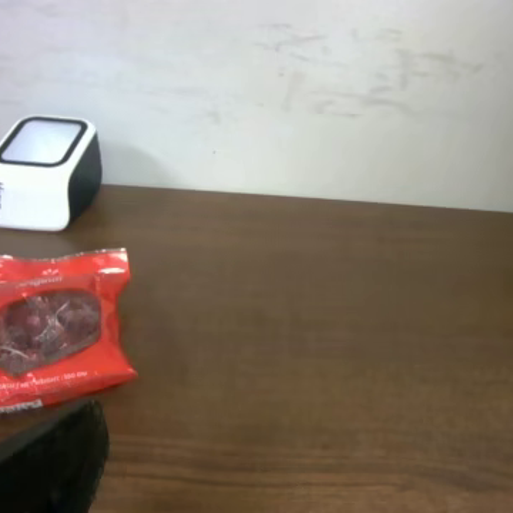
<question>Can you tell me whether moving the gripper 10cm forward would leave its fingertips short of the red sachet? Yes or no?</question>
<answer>Yes.</answer>
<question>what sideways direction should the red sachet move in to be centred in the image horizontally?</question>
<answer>Right.</answer>
